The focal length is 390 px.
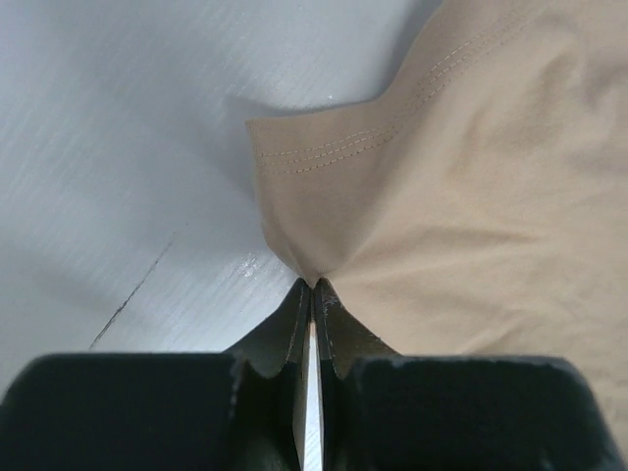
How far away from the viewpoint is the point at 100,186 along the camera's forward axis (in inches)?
5.30

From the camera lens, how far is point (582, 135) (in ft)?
0.551

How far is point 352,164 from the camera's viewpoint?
153 mm

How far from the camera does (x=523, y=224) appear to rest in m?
0.181

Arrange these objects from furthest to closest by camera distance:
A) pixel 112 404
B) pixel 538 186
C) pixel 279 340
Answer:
pixel 538 186 > pixel 279 340 > pixel 112 404

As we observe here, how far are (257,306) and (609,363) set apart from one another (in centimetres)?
22.4

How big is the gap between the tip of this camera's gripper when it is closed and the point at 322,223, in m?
0.027

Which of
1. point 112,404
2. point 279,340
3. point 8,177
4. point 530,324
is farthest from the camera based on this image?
point 530,324

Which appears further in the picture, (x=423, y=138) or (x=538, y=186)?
(x=538, y=186)

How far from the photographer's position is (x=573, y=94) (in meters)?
0.159

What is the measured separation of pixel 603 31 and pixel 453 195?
8.9 centimetres

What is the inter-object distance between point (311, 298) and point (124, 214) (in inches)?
3.07

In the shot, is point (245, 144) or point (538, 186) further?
point (538, 186)

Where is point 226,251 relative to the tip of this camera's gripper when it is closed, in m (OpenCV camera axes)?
(-0.035, -0.014, 0.007)

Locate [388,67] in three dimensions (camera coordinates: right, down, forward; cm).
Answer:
(2.7, -6.6, 14.2)

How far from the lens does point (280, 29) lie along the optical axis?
128mm

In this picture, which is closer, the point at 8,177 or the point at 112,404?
the point at 112,404

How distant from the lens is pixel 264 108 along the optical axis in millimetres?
137

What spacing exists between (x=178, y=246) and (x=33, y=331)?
2.63 inches

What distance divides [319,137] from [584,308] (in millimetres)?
183

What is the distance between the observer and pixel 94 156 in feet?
0.427

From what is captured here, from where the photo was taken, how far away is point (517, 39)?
0.475 ft

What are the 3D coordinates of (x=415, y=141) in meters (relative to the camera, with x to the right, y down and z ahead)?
(0.040, -0.040, 0.149)

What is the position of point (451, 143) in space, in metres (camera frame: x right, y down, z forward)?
(0.055, -0.040, 0.153)

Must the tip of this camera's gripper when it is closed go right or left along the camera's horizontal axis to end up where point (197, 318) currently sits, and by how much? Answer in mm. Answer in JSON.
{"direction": "left", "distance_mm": 49}

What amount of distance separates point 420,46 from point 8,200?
15.6 cm

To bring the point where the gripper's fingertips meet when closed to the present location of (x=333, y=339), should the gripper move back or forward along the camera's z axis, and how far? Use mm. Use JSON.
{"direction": "back", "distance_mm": 64}
